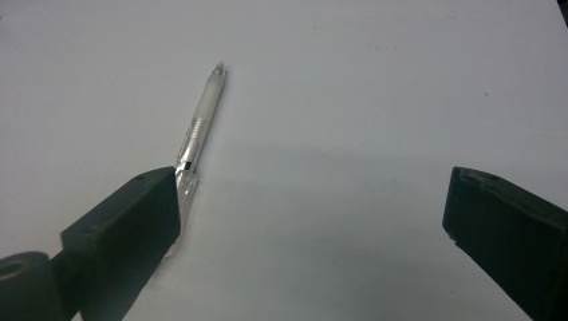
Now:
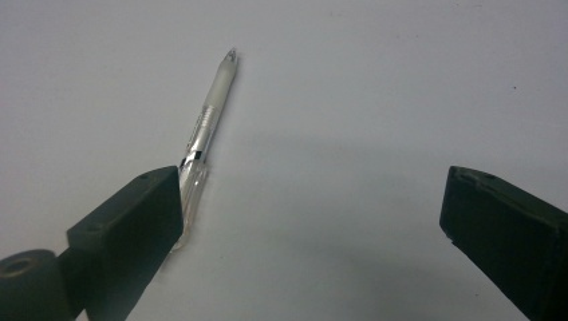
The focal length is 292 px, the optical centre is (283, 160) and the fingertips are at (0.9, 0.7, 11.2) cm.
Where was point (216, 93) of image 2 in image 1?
[205, 105]
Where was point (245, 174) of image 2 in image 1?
[234, 183]
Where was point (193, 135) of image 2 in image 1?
[183, 147]
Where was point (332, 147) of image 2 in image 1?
[321, 155]
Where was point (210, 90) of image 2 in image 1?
[199, 103]
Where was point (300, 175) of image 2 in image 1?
[290, 182]
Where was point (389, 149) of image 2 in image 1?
[380, 156]
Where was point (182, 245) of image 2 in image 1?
[174, 252]
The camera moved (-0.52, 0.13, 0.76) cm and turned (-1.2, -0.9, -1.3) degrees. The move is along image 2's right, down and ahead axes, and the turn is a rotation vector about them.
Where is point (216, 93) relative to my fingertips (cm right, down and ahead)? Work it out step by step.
Match in image 1: (205, 105)
Lens distortion: small
With the camera's turn undone = (205, 105) rotated by (1.2, 0.9, 1.3) degrees = (211, 97)
Shift in x = 211 − 216 = -5 px, too small to triangulate
Estimated depth ≈ 18.7 cm
Right of the camera = (x − centre x) × depth / focal length = (216 − 283) × 18.7 / 292 = -4.3 cm
Down from the camera = (y − centre y) × depth / focal length = (93 − 160) × 18.7 / 292 = -4.3 cm
Offset = (right, down, depth) − fingertips = (-4.3, -4.3, 18.7) − (0.9, 0.7, 11.2) = (-5.2, -5.0, 7.5) cm
Would the fingertips close on that exact spot? no
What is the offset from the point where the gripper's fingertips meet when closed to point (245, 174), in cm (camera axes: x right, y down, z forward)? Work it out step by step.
Match in image 1: (234, 183)
Lens distortion: small
With the camera's turn undone = (234, 183) rotated by (1.2, 0.9, 1.3) degrees = (238, 176)
Shift in x = 238 − 245 = -7 px, too small to triangulate
Estimated depth ≈ 16.5 cm
Right of the camera = (x − centre x) × depth / focal length = (245 − 283) × 16.5 / 292 = -2.1 cm
Down from the camera = (y − centre y) × depth / focal length = (174 − 160) × 16.5 / 292 = 0.8 cm
Offset = (right, down, depth) − fingertips = (-2.1, 0.8, 16.5) − (0.9, 0.7, 11.2) = (-3.0, 0.1, 5.3) cm
Would the fingertips close on that exact spot? no
